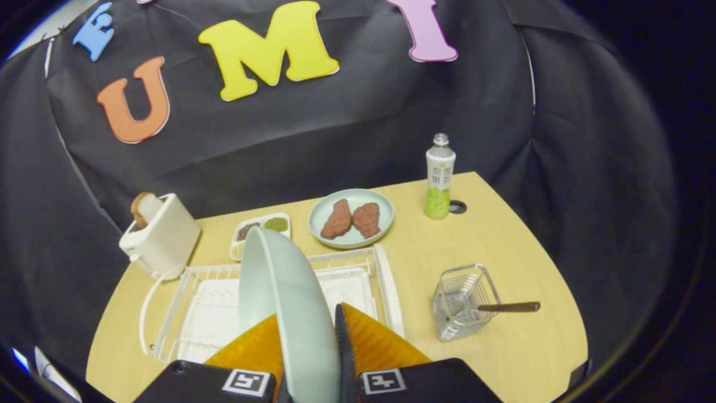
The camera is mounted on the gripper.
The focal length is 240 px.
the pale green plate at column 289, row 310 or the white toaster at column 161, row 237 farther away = The white toaster.
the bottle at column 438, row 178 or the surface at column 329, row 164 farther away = The surface at column 329, row 164.
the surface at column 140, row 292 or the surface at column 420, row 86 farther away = The surface at column 420, row 86.
